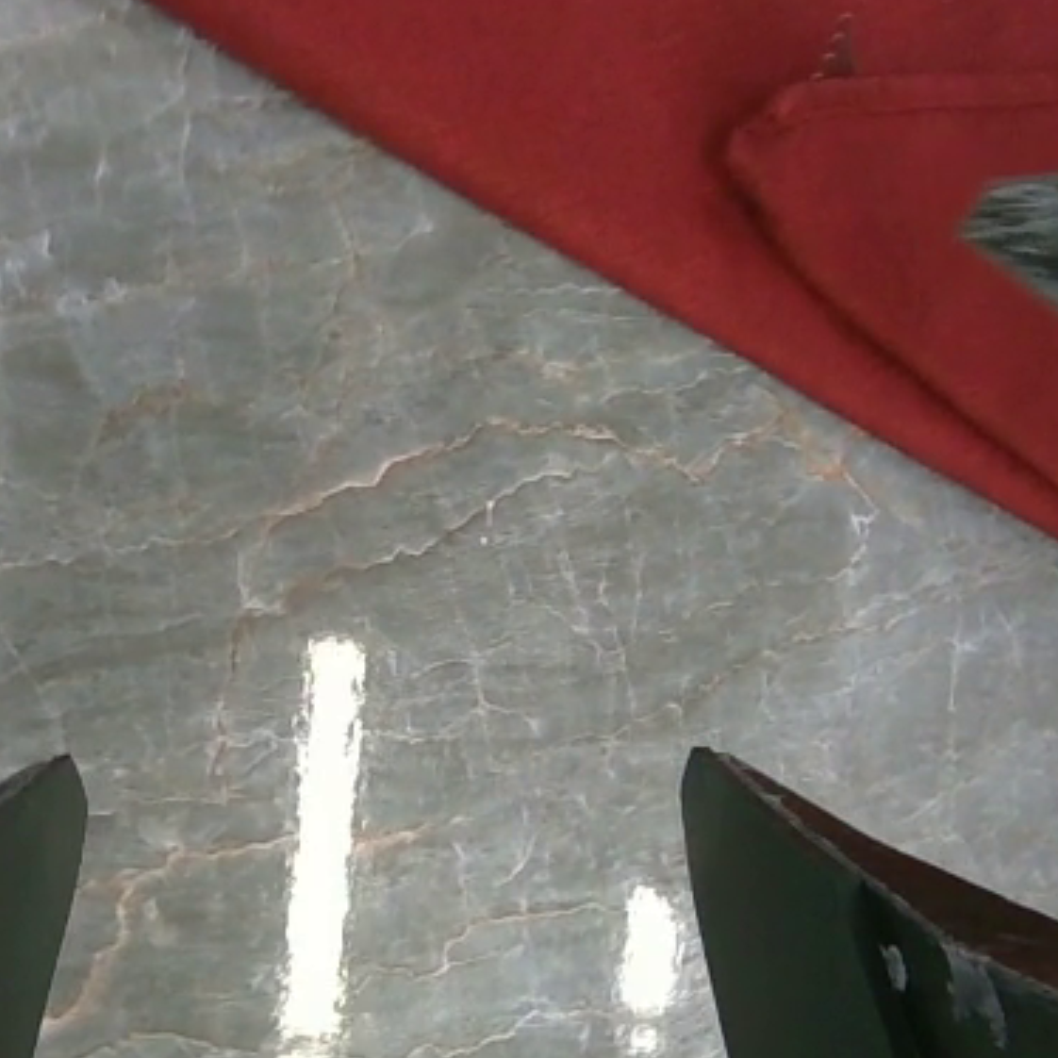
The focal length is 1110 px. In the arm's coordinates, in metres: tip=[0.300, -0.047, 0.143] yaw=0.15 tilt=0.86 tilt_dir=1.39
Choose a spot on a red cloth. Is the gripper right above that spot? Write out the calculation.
Red cloth: at (575, 94)
Spot straight below the gripper: (193, 677)
Offset right in the image ≈ 0.100 m
Offset up in the image ≈ 0.150 m
Image right, in the arm's axes = (cos(yaw), sin(yaw)) = (cos(0.15), sin(0.15)) = (0.989, 0.149)
Image up, in the arm's axes = (-sin(yaw), cos(yaw)) = (-0.149, 0.989)
Move = offset right × image right + offset up × image up = 0.100 × (0.989, 0.149) + 0.150 × (-0.149, 0.989) = (0.077, 0.163) m
Goal = tip + move = (0.300, -0.047) + (0.077, 0.163) = (0.377, 0.116) m
Length of the move = √(0.077² + 0.163²) = 0.180 m
Lined up (within 0.02 m)? 0.180 ≥ 0.02, so no
